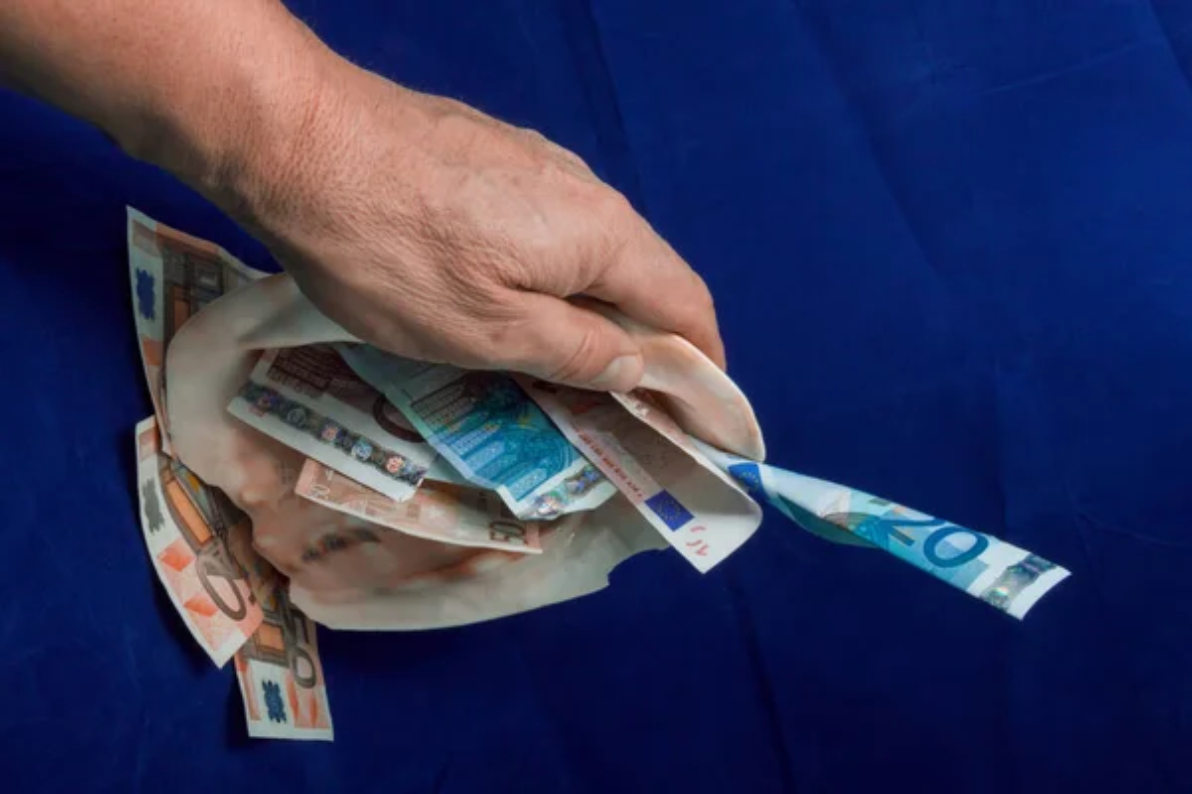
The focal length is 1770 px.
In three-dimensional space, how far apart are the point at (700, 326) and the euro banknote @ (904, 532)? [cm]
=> 7.8 cm
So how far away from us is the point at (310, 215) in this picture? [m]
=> 0.421 m
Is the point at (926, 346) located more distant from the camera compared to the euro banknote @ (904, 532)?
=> yep
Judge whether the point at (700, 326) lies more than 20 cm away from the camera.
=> yep
